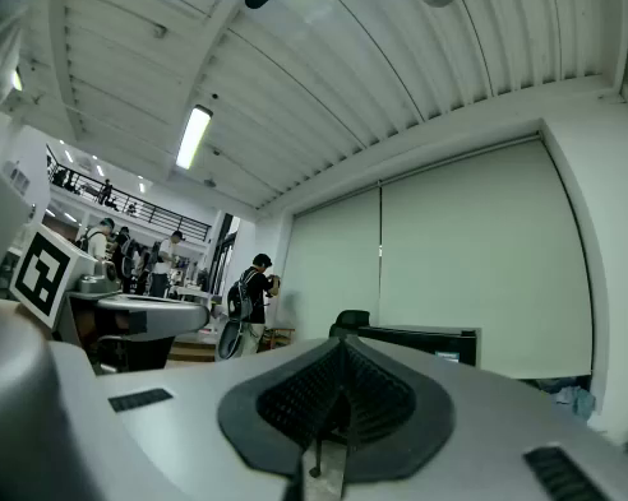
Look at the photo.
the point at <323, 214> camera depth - 111.7 inches
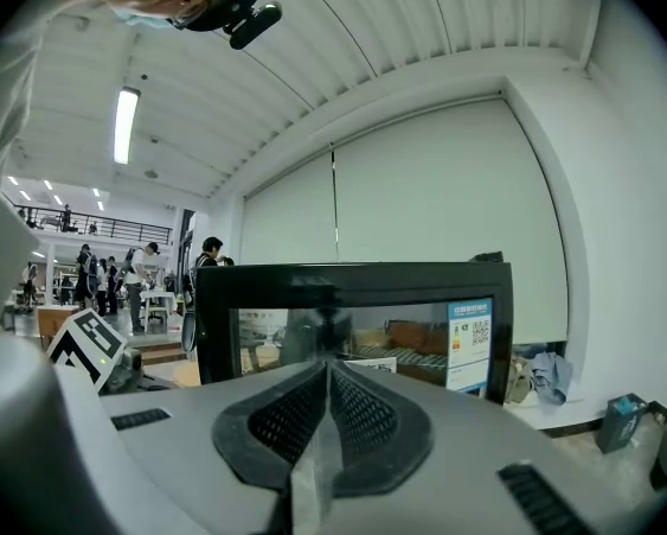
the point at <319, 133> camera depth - 64.3 inches
